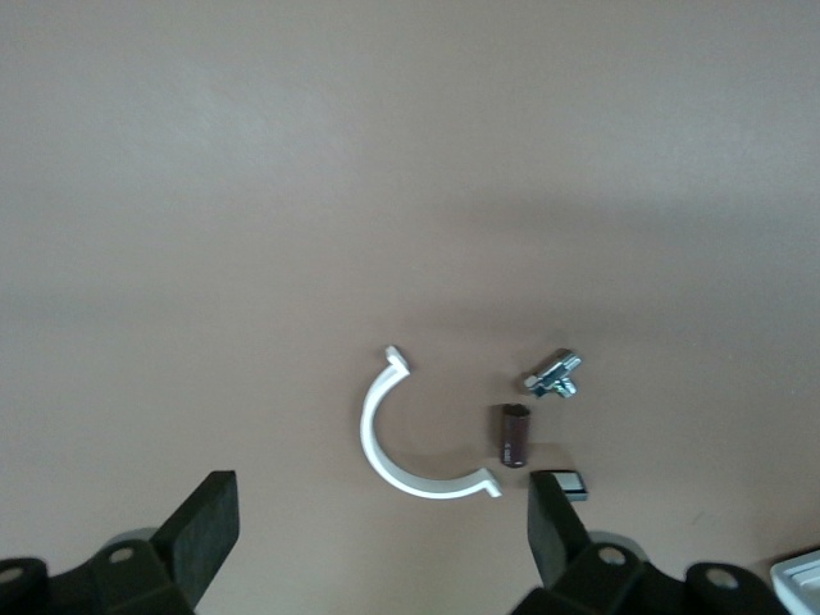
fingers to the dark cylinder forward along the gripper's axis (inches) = 13.3
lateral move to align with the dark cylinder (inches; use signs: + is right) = 4.4
